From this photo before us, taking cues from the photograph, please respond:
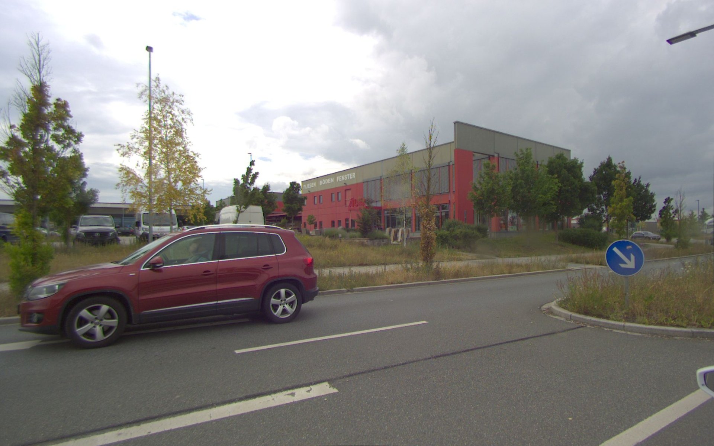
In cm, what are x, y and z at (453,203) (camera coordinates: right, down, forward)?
(937, -208, 3643)

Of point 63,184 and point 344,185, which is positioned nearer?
point 63,184

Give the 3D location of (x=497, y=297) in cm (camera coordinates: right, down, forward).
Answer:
(308, 155, 821)

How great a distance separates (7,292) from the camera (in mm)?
8151

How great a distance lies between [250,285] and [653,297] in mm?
6615

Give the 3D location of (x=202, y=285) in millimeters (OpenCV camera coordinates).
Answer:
(-2400, 883, 5593)

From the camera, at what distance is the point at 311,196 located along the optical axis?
73521 millimetres

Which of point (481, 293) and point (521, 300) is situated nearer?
point (521, 300)

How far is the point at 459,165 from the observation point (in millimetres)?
36690

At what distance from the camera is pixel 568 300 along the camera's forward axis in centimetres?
661

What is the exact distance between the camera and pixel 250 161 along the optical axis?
20.3 metres

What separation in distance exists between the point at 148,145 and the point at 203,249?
10.4 metres

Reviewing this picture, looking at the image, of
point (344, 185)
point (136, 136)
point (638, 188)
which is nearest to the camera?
point (136, 136)

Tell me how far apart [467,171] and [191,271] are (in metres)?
35.1

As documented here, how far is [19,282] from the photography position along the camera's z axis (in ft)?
24.9

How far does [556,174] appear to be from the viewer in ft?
105

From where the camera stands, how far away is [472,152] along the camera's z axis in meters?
42.0

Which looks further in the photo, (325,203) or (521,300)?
(325,203)

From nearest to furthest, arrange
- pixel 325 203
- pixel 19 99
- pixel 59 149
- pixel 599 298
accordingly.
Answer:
pixel 599 298 → pixel 19 99 → pixel 59 149 → pixel 325 203

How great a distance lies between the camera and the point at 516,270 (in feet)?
46.9

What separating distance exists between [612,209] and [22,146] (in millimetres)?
28429

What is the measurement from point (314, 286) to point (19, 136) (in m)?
6.92

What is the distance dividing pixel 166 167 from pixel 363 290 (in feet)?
30.9
